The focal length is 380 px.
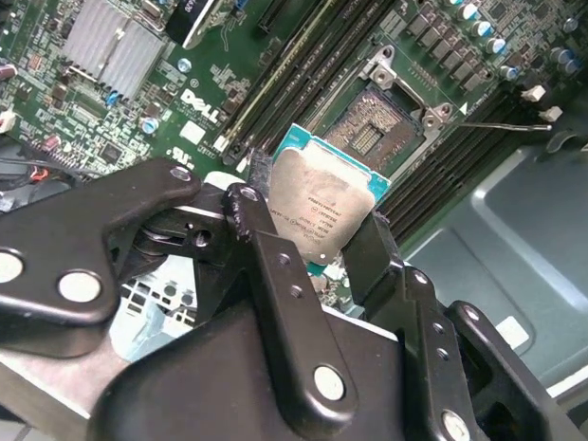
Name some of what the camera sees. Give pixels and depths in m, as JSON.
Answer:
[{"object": "cpu", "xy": [324, 206], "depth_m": 0.145}, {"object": "open socket", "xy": [387, 129], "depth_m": 0.252}]

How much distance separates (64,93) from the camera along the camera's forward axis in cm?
23.1

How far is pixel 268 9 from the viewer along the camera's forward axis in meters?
0.211

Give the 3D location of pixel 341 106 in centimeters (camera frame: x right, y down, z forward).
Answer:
(3.1, -7.4, 24.5)

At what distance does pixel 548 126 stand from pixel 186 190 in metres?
0.258

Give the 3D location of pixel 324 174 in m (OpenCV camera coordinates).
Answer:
(0.011, -0.017, 0.140)

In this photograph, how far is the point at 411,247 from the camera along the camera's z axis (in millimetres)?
303

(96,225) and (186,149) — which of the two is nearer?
(96,225)

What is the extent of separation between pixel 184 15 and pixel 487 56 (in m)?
0.188

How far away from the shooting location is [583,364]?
162 millimetres

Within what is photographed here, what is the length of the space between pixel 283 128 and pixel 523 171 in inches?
6.69

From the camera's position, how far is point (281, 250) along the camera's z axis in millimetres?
88

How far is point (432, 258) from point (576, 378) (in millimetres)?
127

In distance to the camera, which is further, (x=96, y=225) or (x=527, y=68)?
(x=527, y=68)

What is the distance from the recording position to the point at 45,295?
5.4 cm

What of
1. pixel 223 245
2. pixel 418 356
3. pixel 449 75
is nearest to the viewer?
pixel 418 356

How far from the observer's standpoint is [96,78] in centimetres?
22.2

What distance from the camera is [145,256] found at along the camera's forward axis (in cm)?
9.7
